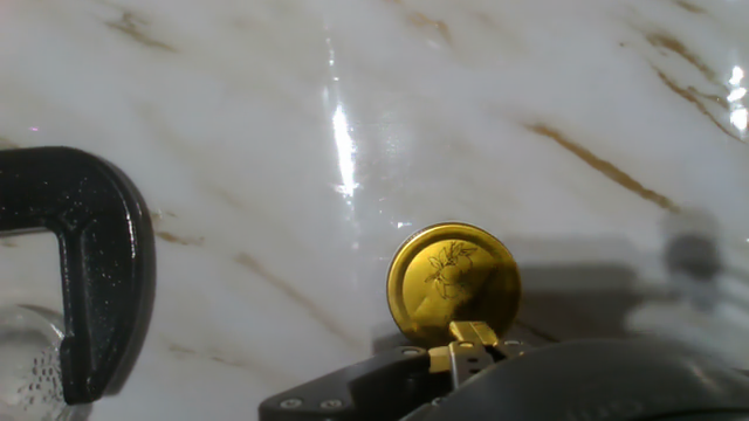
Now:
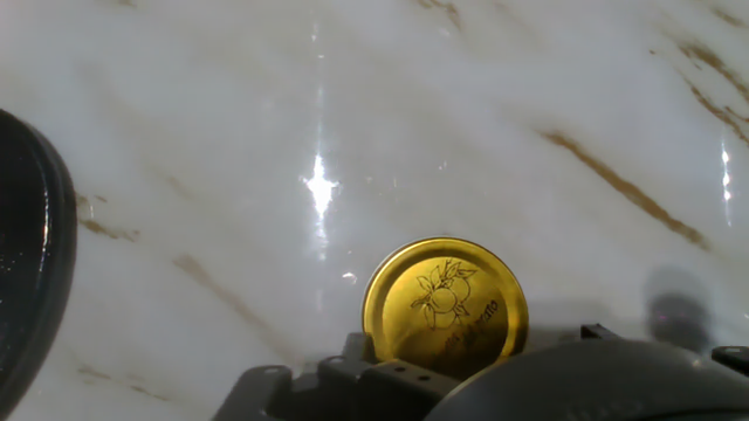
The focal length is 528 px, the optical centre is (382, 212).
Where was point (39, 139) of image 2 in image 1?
[115, 171]
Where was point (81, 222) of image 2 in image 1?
[157, 234]
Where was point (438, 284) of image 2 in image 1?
[445, 262]
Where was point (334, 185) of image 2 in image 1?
[355, 186]
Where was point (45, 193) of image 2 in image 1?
[127, 216]
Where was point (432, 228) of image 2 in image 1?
[439, 215]
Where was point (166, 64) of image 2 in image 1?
[208, 98]
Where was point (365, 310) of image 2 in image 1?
[389, 287]
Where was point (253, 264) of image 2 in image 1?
[296, 256]
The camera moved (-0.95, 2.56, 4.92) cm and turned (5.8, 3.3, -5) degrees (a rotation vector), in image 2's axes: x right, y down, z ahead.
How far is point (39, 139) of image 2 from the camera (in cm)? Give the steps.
Same point in image 1: (115, 171)
Lens distortion: small
Corrected for the turn = (115, 171) rotated by (-5.8, -3.3, 5) degrees = (80, 199)
Disparity in y = 199 - 139 = 60 px
Pixels from centre = 199 - 212 = -13 px
Depth = (focal length * move down - pixels from centre * move ahead) / disparity = (528 * 2.56 - (-13) * 4.92) / 60 = (1351.68 - (-63.96)) / 60 = 1415.64 / 60 = 23.6 cm
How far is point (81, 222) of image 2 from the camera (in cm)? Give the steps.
Same point in image 1: (157, 234)
Lens distortion: small
Corrected for the turn = (157, 234) rotated by (-5.8, -3.3, 5) degrees = (115, 267)
Disparity in y = 267 - 222 = 45 px
Pixels from centre = 267 - 212 = 55 px
Depth = (focal length * move down - pixels from centre * move ahead) / disparity = (528 * 2.56 - 55 * 4.92) / 45 = (1351.68 - 270.6) / 45 = 1081.08 / 45 = 24.0 cm
